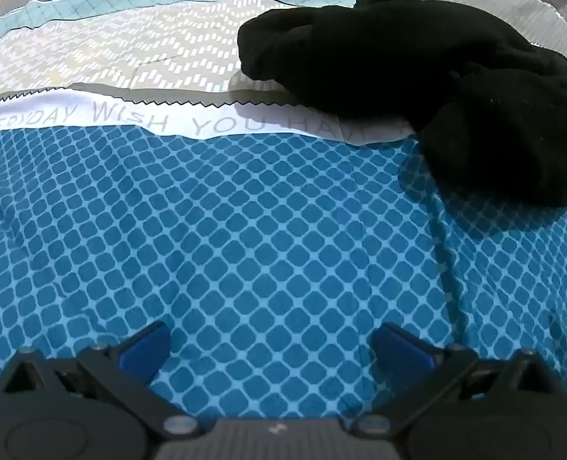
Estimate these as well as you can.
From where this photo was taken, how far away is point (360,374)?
About 0.127 m
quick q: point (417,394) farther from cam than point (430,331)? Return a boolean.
False
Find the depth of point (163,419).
About 0.058 m
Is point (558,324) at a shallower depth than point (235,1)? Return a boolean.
True
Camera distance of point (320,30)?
About 0.174 m
